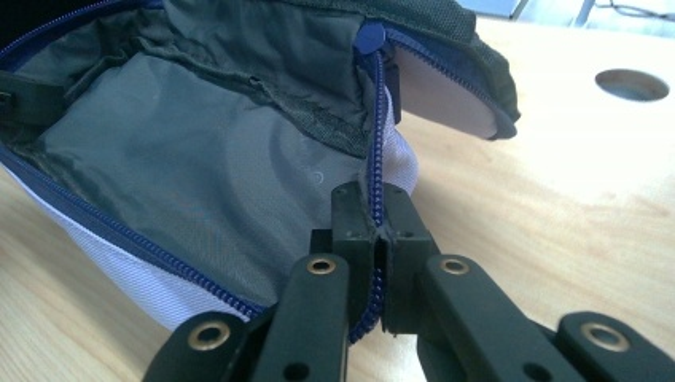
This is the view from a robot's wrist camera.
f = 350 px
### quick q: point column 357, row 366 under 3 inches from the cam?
nope

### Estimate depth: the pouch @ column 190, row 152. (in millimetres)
169 millimetres

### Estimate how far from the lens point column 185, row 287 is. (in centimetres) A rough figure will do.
10 centimetres

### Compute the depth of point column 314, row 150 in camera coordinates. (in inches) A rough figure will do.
6 inches

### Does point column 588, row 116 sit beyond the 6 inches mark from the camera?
yep

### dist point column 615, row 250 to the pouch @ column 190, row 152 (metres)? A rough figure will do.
0.23 metres

